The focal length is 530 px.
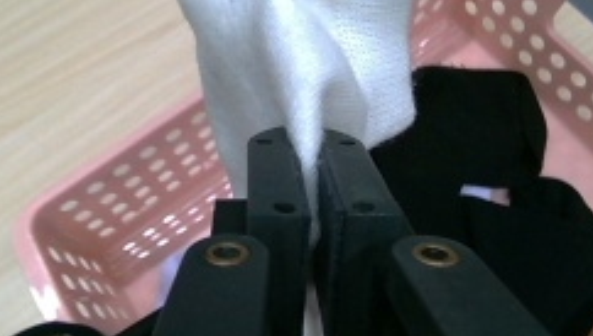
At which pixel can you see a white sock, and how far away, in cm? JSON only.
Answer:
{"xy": [309, 15], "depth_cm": 12.0}

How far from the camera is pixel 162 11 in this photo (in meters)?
0.368

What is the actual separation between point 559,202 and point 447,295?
0.264 m

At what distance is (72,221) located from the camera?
25.9 cm

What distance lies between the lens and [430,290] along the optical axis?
6.9 cm

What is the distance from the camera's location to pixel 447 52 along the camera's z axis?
346 mm

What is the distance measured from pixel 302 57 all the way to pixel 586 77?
0.776 ft

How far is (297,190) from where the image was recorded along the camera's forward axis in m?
0.092

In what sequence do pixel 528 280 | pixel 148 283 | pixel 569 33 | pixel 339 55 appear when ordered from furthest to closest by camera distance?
pixel 569 33 > pixel 148 283 > pixel 528 280 > pixel 339 55

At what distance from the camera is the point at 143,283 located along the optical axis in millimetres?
300

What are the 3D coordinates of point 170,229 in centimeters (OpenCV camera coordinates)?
(-7.5, 3.6, 30.9)

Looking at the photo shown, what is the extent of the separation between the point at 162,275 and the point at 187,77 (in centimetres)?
13.5

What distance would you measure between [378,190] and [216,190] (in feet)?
0.767

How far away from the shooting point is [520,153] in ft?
1.011

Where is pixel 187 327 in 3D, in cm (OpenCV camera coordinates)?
(-1.3, 1.8, 6.1)

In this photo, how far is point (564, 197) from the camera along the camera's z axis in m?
0.302

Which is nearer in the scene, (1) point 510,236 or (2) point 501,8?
(1) point 510,236

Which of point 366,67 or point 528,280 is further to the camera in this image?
point 528,280

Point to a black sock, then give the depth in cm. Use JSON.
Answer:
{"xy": [506, 187], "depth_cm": 30.5}
